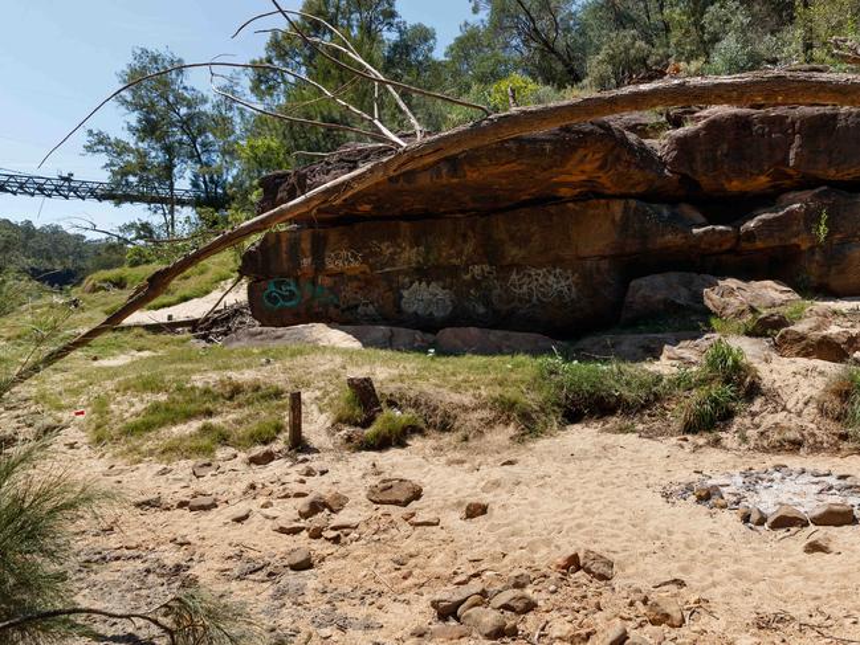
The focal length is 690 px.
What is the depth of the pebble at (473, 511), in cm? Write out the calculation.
Edges: (463, 510), (488, 510)
True size ~ 20.0 cm
Apparent size = 488 - 463 = 25 px
Distance = focal length * true size / apparent size = 690 * 20.0 / 25 = 552.0 cm
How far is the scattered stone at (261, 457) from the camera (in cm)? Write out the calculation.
Edges: (247, 462), (275, 452)
True size ~ 31.4 cm
Apparent size = sqrt((275 - 247)**2 + (462 - 452)**2) = 30 px
Distance = focal length * true size / apparent size = 690 * 31.4 / 30 = 722.2 cm
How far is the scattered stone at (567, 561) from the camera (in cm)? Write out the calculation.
Edges: (554, 563), (580, 563)
True size ~ 16.9 cm
Apparent size = 580 - 554 = 26 px
Distance = focal length * true size / apparent size = 690 * 16.9 / 26 = 448.5 cm
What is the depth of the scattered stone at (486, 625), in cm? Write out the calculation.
Edges: (460, 617), (504, 633)
True size ~ 25.9 cm
Apparent size = sqrt((504 - 460)**2 + (633 - 617)**2) = 47 px
Distance = focal length * true size / apparent size = 690 * 25.9 / 47 = 380.2 cm
